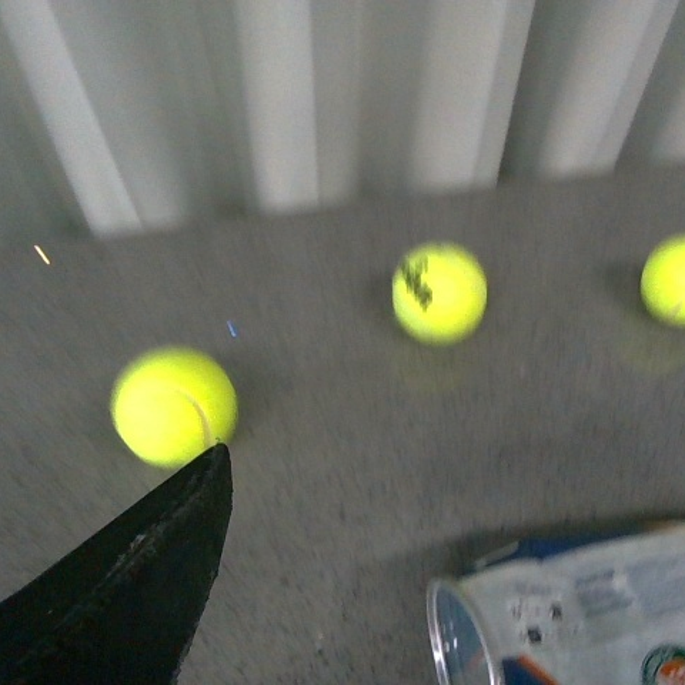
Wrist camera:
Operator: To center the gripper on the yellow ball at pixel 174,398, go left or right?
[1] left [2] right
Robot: 1
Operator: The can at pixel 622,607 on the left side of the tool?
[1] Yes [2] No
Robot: 2
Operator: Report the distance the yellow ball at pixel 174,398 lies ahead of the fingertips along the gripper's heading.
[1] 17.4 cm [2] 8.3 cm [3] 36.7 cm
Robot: 1
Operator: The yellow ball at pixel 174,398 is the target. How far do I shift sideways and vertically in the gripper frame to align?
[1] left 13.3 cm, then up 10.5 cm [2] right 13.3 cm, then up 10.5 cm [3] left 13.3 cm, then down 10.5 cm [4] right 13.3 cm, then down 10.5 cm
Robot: 3
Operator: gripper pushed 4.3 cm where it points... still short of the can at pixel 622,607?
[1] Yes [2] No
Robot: 1
